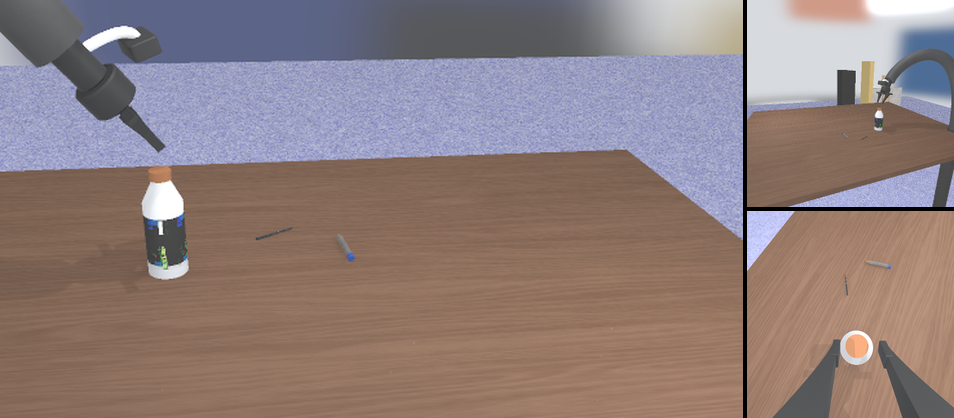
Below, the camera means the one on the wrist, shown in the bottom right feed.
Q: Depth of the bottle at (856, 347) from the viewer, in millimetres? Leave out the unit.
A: 153
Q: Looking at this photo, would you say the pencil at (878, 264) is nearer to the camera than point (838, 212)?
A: yep
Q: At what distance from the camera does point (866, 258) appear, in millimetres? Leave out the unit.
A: 382
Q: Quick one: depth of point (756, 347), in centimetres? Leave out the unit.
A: 30.9
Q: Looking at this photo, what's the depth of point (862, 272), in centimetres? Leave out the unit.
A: 36.7
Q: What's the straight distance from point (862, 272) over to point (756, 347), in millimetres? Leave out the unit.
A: 362
